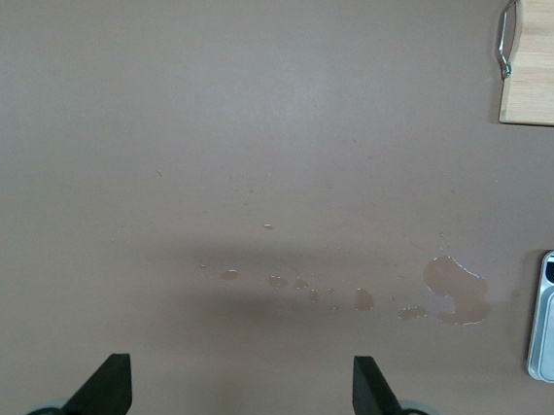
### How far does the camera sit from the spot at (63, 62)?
0.536 metres

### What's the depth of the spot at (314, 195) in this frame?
0.558 metres

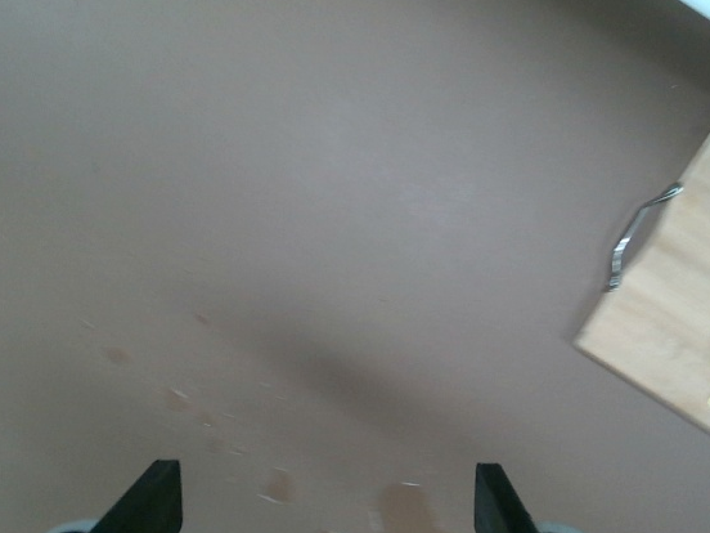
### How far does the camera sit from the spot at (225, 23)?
0.481 metres

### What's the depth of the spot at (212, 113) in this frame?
0.484 metres

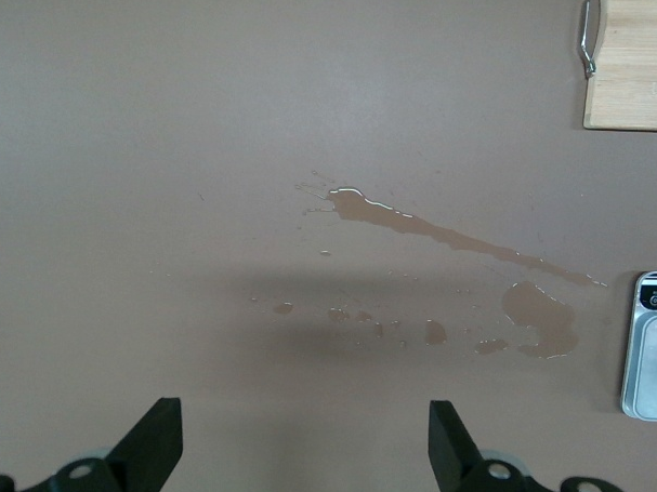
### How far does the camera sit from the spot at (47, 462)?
0.624 metres

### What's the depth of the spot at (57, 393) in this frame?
0.606 metres

